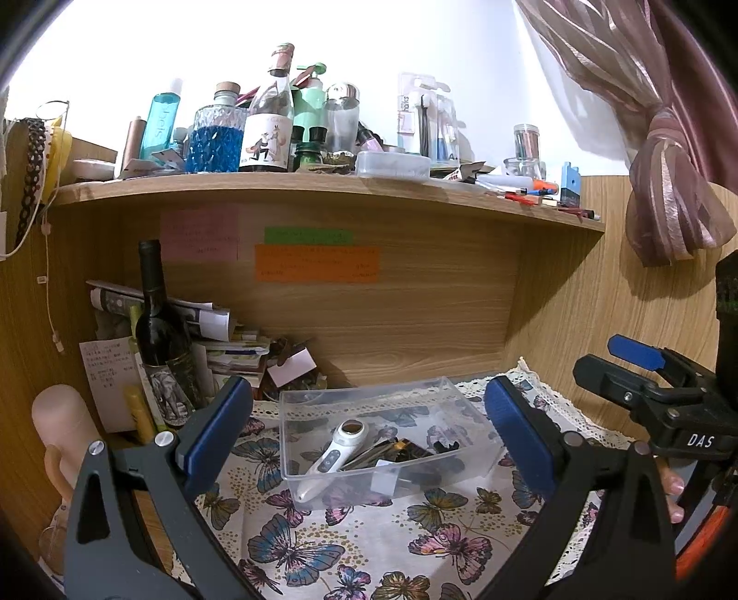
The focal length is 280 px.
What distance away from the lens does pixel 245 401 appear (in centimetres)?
9.3

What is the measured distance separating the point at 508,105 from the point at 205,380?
774 millimetres

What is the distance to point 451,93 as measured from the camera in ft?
1.451

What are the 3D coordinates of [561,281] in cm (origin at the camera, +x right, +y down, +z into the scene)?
(35.3, -3.0, 43.6)

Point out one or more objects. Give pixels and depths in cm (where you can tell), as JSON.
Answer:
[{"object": "small clear box", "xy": [392, 164]}, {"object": "dark wine bottle", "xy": [162, 337], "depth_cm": 25.0}, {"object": "clear plastic bin", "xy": [475, 417]}, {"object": "pale cylinder", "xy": [65, 424]}, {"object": "butterfly-print cloth", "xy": [295, 554]}]

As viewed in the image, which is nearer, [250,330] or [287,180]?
[287,180]

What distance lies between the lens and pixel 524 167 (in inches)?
15.09

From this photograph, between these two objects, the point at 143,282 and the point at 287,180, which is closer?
the point at 287,180

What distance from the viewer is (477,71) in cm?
43.4

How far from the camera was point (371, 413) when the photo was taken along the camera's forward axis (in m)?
0.441

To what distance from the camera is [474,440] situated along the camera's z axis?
0.351m

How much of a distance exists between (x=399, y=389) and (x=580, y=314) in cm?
34.1

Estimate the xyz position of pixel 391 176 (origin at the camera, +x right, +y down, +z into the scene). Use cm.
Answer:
(1.9, -10.3, 22.4)

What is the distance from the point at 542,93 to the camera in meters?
0.435

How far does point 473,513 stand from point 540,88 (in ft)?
2.684

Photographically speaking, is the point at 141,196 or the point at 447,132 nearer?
the point at 141,196

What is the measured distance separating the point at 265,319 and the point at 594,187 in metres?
0.609

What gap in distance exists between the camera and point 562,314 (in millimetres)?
433
